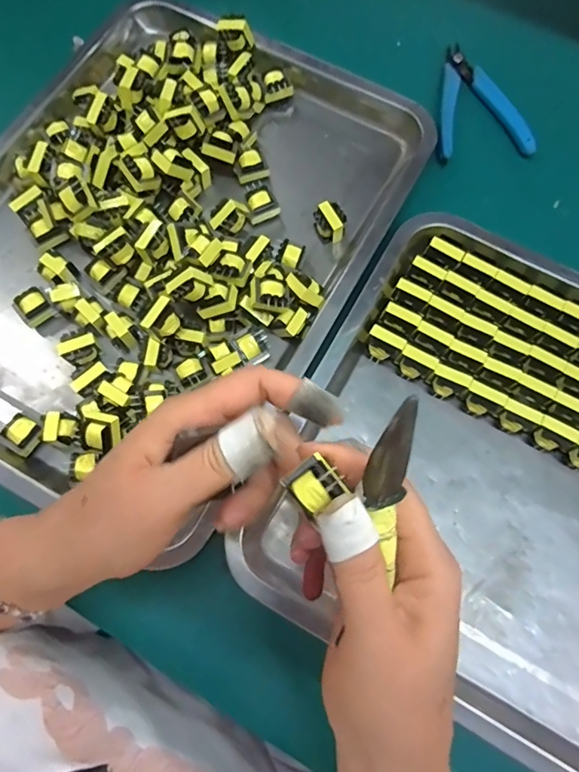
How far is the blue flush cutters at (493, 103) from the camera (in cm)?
39.5
